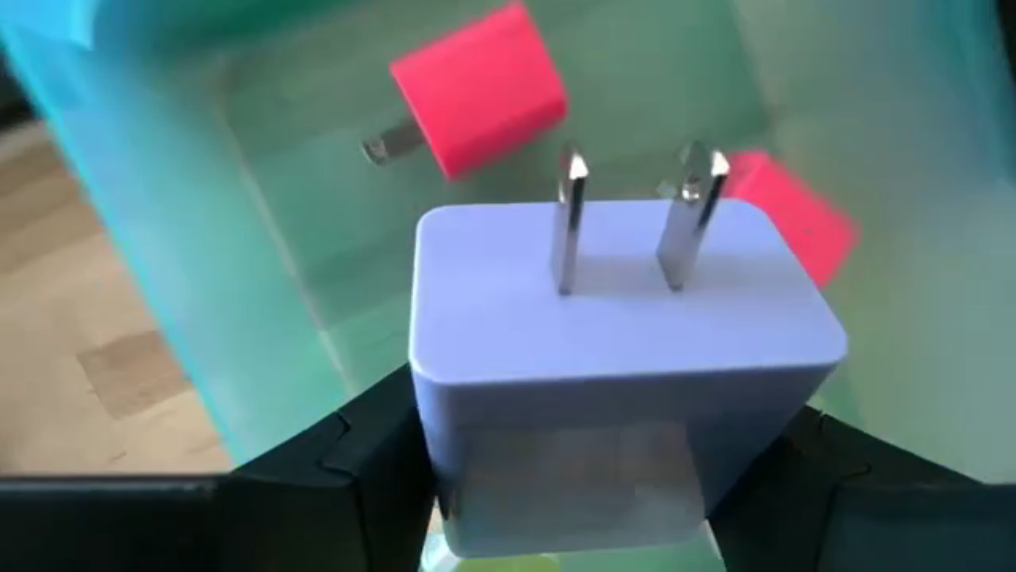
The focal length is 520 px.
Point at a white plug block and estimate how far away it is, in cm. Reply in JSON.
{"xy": [608, 394], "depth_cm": 5.6}
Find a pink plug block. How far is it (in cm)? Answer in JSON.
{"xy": [478, 80], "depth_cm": 14.0}
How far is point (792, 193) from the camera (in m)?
0.151
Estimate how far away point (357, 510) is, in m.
0.060
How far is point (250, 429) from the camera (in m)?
0.136
